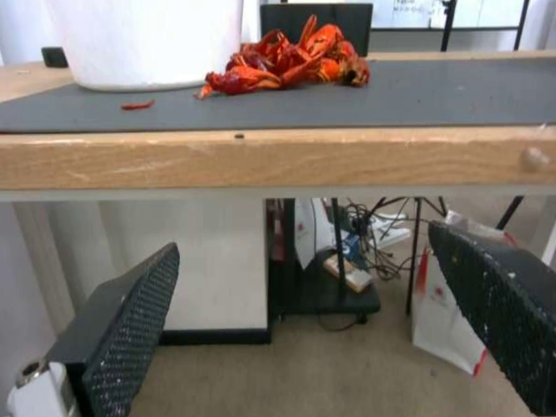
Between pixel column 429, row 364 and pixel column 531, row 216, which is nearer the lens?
Pixel column 429, row 364.
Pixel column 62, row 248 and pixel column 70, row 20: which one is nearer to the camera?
Pixel column 70, row 20.
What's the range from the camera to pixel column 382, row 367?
100.4 cm.
